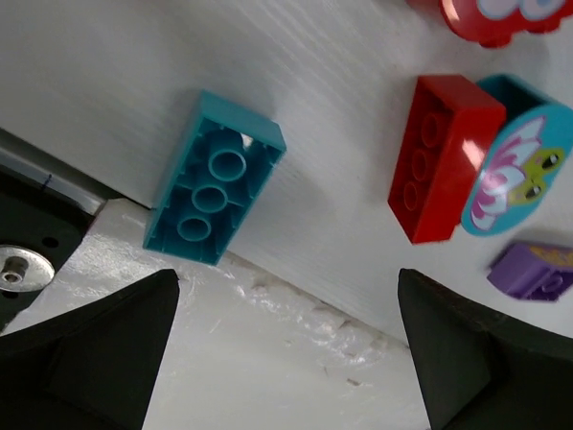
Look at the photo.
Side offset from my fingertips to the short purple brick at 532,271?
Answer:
5.7 in right
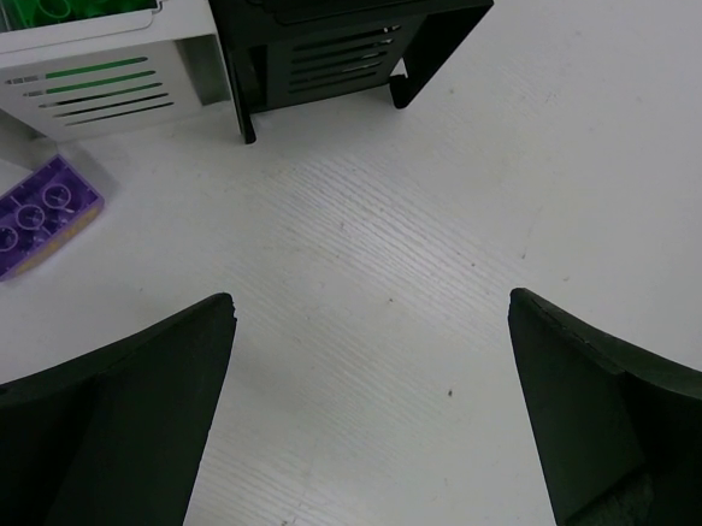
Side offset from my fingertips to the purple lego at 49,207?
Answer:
6.7 in left
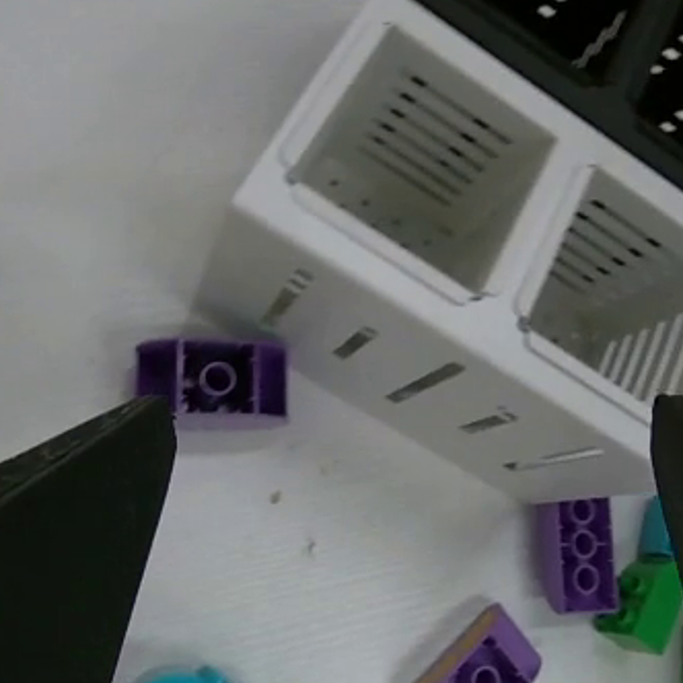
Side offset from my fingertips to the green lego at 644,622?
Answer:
4.0 in right
